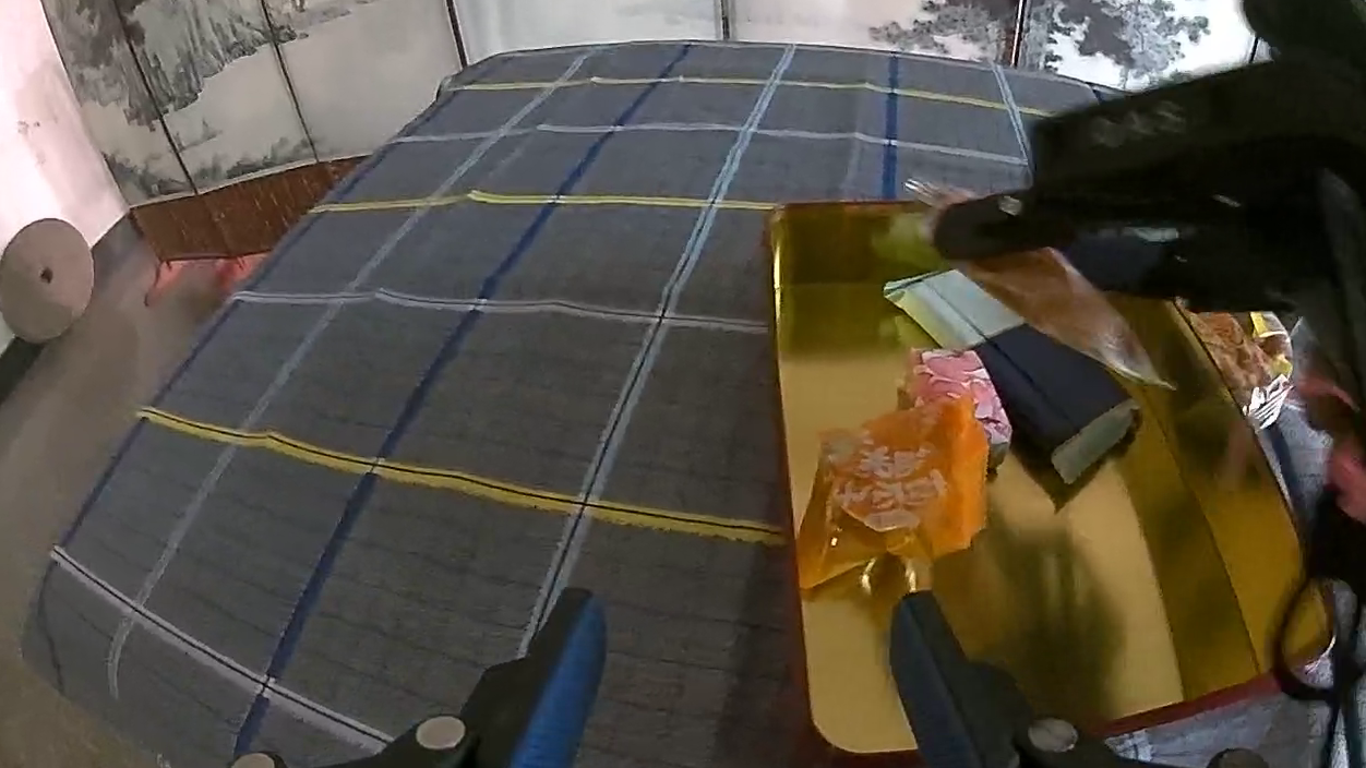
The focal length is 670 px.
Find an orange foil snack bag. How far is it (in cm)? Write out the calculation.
Location: (899, 486)
Edge pixels: (806, 510), (986, 466)
Span in the image = √((986 − 806)² + (510 − 466)²) = 185 px
Physical span ≈ 6.3 cm
Depth = focal length × physical span / span in the image = 670 × 6.3 / 185 = 22.8 cm
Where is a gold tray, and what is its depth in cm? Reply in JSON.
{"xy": [1129, 594], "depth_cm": 22.3}
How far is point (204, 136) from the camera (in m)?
1.206
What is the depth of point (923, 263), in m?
0.329
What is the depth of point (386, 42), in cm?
106.0
